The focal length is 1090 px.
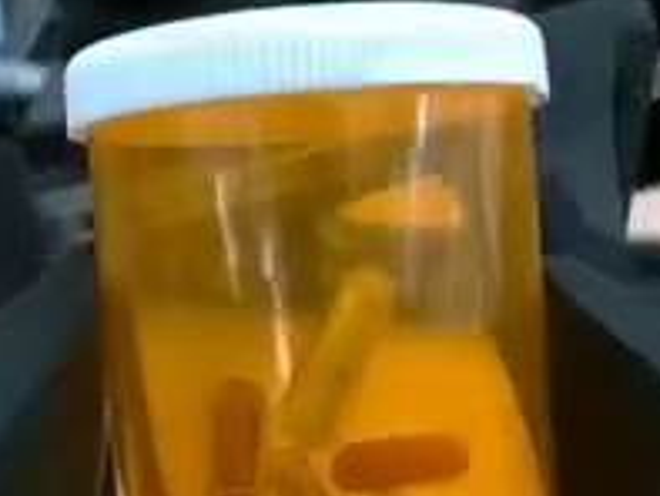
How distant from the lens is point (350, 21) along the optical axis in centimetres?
8.4

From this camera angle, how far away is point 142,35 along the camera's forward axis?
0.288ft

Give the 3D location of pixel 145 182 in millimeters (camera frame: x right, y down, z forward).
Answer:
(-16, -5, 89)

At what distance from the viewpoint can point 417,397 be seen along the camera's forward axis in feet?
0.292

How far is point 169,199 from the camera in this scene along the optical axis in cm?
8.9

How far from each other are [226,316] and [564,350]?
3.0cm

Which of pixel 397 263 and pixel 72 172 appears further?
pixel 72 172

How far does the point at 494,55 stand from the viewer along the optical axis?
0.088 metres

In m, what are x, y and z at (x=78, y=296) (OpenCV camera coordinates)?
(-0.022, 0.004, 0.094)

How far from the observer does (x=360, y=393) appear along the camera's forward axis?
0.088 m

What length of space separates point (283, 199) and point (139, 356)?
19 millimetres

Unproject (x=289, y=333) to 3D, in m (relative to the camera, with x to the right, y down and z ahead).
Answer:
(-0.004, 0.007, 0.088)

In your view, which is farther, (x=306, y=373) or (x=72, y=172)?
(x=72, y=172)

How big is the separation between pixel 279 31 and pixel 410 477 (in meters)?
0.036

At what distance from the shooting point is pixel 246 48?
0.084m

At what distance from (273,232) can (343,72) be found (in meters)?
0.014

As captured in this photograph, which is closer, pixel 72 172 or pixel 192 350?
pixel 192 350

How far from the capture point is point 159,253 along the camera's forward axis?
0.294 feet

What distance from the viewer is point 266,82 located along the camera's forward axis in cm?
8.4
